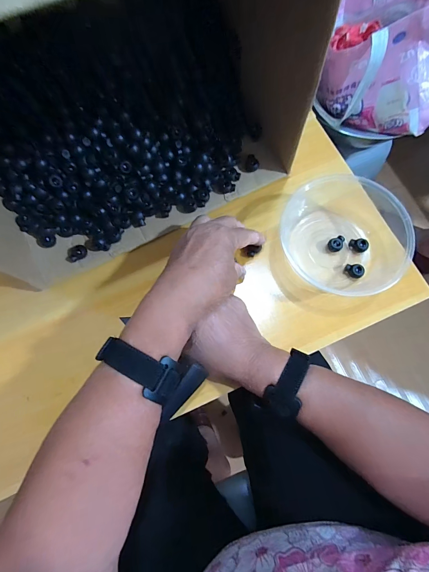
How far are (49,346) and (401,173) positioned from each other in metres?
1.433

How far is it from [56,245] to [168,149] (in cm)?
18.9

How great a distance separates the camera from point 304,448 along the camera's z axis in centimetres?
34.0

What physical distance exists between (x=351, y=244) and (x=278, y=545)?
1.101ft

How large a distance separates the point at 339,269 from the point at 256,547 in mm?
311

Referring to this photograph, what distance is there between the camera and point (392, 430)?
0.802 feet

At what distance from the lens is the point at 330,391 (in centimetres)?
27.0

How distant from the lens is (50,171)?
1.158 ft

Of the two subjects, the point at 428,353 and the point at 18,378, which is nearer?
the point at 18,378

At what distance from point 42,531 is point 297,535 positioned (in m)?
0.231

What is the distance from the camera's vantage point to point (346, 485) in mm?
310

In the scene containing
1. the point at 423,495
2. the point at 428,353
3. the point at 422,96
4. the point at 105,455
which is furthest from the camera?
the point at 428,353

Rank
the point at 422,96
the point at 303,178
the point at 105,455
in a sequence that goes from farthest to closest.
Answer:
the point at 422,96 > the point at 303,178 > the point at 105,455

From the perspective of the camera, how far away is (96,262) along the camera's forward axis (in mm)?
374

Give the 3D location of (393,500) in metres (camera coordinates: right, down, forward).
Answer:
(0.155, 0.186, 0.252)

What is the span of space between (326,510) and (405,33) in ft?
2.152

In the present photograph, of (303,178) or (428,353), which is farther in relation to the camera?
(428,353)

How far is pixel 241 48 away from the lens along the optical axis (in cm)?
34.9

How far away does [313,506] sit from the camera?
1.058ft

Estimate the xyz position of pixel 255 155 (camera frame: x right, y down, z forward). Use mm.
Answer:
(57, -182, 405)

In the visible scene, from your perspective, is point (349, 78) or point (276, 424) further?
point (349, 78)

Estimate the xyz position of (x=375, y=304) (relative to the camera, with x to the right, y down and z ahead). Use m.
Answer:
(0.199, 0.023, 0.359)

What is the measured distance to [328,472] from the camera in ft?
1.057
